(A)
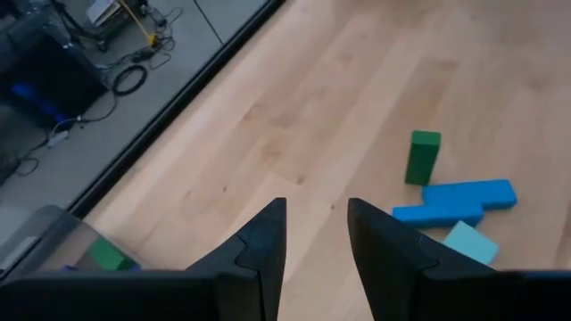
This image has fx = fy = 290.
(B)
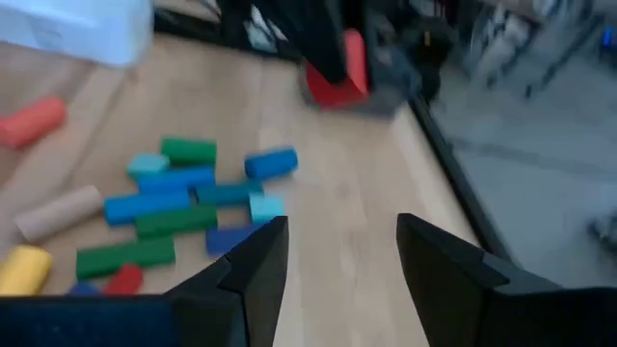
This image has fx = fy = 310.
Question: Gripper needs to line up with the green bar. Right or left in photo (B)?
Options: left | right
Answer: left

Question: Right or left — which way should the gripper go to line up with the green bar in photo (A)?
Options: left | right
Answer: right

